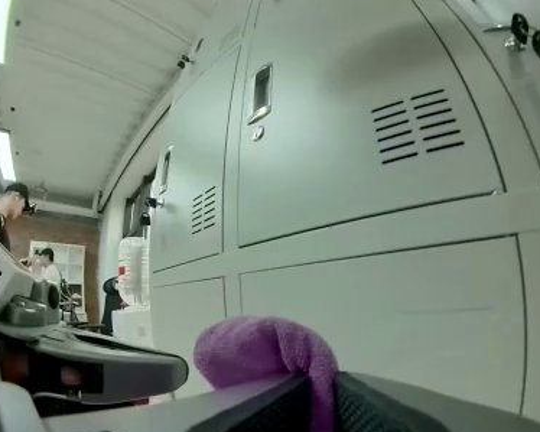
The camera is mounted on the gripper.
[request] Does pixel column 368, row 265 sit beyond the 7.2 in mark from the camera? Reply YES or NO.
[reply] NO.
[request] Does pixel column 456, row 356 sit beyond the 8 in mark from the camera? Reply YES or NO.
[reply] NO.
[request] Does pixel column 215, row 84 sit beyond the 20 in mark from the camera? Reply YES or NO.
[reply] NO.
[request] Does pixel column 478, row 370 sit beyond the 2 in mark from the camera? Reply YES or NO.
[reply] YES.
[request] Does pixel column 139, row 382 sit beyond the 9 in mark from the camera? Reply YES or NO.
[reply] NO.
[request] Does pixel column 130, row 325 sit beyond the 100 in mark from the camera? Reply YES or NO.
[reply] NO.
